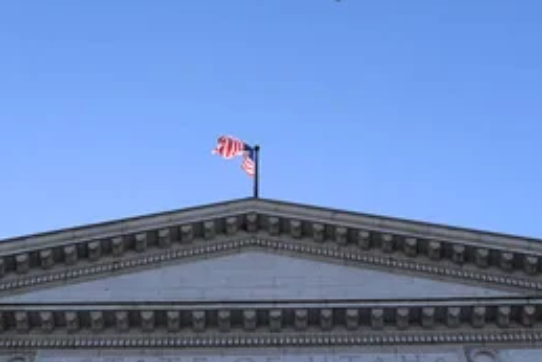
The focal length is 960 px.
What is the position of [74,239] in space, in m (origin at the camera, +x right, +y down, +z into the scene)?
(-5.46, 1.64, 26.58)

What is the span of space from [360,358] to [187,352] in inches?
174

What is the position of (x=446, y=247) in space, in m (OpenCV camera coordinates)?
(4.83, 1.85, 26.28)

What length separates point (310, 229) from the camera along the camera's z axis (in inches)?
1082

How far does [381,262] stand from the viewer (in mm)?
26849

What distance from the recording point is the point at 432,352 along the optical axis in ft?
78.8

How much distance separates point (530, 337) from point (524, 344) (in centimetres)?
26

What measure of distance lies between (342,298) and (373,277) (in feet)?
4.75

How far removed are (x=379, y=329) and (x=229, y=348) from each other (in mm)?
3885

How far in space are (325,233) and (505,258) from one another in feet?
16.5

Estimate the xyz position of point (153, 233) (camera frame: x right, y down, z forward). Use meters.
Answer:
(-3.32, 1.49, 27.10)

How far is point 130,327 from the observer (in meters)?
24.6

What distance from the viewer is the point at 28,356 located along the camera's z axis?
24.3 meters

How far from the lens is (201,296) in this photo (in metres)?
26.1

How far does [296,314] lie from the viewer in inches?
954

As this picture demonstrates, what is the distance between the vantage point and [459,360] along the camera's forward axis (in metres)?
23.7

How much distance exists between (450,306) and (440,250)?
2568 millimetres

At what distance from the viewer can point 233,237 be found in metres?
27.7
